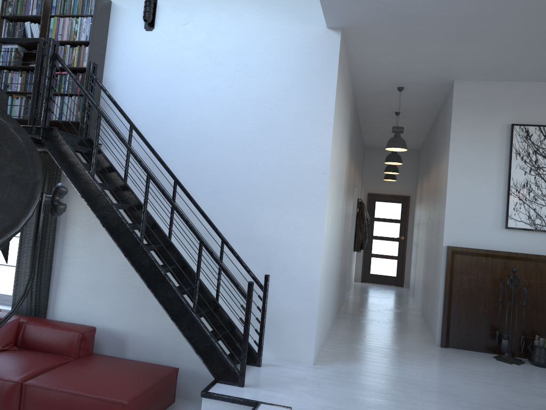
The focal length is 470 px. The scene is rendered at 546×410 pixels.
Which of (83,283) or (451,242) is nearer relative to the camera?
(83,283)

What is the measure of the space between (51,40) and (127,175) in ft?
4.68

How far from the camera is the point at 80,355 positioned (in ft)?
15.4

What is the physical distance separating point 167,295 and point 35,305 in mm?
2057

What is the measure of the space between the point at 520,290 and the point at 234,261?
3.45 metres

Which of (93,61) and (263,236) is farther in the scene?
(93,61)

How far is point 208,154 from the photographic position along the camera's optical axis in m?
4.92

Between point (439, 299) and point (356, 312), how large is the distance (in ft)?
6.36

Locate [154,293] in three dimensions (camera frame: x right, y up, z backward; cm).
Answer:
(-101, -91, -401)

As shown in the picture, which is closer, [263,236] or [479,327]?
[263,236]

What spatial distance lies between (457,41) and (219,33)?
245 centimetres

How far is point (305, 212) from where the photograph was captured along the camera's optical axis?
15.2 feet

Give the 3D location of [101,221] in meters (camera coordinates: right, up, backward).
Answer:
(-1.52, -0.31, -4.17)

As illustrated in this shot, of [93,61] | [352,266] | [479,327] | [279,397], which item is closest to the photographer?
[279,397]

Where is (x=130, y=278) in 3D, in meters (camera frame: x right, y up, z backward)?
(-1.51, -0.98, -5.00)

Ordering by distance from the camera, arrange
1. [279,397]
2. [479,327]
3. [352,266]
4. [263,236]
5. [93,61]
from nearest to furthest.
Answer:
[279,397], [263,236], [93,61], [479,327], [352,266]

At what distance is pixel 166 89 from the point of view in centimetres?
509

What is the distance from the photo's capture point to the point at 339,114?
16.9 feet

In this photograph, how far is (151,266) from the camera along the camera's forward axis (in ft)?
13.3

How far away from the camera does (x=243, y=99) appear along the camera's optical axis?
4886 millimetres

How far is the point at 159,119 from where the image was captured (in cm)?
508

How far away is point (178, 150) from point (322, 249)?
6.01 feet

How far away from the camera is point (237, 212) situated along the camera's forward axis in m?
4.80
